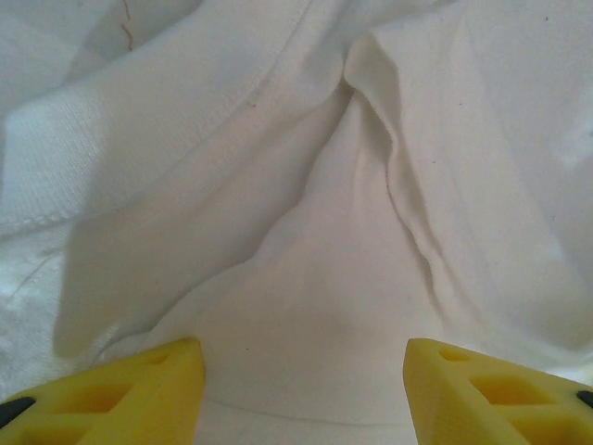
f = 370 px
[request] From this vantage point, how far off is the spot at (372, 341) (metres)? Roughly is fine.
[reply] It's about 0.12m away.
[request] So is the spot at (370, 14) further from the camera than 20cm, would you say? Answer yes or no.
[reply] No.
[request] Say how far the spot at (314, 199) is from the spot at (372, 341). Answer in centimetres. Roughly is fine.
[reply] My estimate is 5cm.
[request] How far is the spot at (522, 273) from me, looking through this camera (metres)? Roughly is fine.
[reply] The depth is 0.16m.
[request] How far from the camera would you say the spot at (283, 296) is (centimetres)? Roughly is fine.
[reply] The spot at (283, 296) sits about 10cm away.
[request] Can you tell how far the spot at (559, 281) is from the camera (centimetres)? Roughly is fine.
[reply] Estimated at 17cm.
